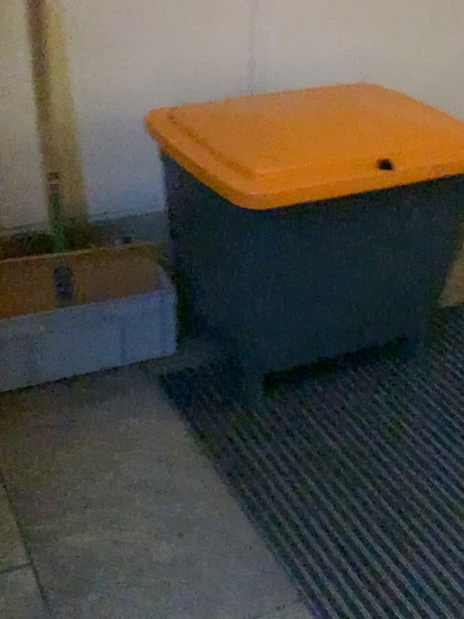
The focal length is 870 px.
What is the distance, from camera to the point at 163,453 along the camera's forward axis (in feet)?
7.34

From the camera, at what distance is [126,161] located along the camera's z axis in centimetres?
269

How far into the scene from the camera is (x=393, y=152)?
2.16m

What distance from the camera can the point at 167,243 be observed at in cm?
266

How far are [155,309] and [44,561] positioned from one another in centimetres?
85

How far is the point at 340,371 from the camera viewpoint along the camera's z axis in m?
2.55

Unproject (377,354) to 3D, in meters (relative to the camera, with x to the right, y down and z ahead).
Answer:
(0.43, 0.13, 2.59)

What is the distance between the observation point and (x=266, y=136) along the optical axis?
219 centimetres

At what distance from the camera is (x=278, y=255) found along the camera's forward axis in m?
2.13

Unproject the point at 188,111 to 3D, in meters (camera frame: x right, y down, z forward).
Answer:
(-0.12, -0.55, 2.45)

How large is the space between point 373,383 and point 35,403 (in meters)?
0.95

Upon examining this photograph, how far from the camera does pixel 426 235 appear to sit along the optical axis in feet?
7.60

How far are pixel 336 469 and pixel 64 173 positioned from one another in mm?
1093

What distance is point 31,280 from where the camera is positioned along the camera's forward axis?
244cm

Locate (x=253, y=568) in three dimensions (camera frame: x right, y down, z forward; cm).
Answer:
(5, 57, 190)
